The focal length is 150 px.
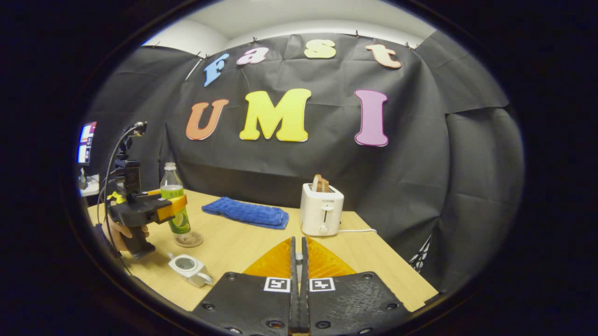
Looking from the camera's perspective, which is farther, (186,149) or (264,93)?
(186,149)

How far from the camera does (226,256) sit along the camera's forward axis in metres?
0.287

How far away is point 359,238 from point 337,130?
49.6cm

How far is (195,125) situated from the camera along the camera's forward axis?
30.30 inches

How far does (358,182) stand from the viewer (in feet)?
2.088

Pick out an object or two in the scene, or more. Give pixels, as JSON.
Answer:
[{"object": "small white ceramic teapot", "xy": [187, 267]}]

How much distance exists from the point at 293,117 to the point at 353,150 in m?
0.326

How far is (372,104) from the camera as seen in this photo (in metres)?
0.575

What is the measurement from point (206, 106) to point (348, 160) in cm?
93.5

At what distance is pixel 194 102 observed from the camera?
2.595ft

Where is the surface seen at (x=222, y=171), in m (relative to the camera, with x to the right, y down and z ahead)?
(-0.413, 0.005, 0.731)

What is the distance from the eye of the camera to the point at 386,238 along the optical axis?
1.852ft

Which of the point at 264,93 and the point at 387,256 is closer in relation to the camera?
the point at 387,256

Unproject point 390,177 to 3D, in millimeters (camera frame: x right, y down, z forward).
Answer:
(392, 31, 575)

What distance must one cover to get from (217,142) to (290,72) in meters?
0.615

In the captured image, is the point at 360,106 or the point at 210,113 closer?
the point at 360,106

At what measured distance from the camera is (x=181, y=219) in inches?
10.61

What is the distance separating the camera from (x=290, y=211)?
0.669m
